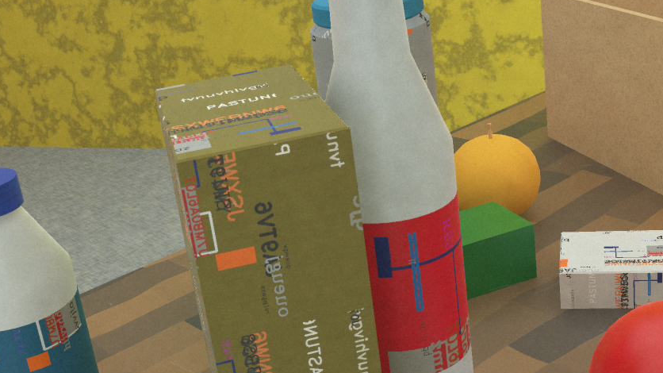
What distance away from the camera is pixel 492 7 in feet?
9.51

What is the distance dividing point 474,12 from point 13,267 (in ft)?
8.59

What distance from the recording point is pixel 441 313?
43.0 cm

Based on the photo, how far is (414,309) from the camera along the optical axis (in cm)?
42.4

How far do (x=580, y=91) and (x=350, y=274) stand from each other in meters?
0.45

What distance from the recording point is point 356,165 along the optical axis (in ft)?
1.32

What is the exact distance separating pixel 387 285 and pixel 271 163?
106 mm

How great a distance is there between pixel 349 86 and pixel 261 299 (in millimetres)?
100

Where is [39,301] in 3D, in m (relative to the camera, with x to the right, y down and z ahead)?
(-0.126, 0.049, 0.429)

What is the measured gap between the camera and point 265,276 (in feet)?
1.15

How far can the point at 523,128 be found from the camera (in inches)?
33.28

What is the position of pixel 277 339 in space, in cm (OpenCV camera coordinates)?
(-2.0, 5.5, 35.9)

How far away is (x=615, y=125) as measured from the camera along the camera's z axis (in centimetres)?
71.9

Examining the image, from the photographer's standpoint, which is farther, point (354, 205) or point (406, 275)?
point (406, 275)

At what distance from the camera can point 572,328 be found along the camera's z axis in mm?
535

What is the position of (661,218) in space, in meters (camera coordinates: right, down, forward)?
(0.213, 0.021, 0.647)

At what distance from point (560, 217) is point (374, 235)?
291 millimetres

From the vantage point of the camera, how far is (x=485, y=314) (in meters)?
0.56

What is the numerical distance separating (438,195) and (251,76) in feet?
0.30
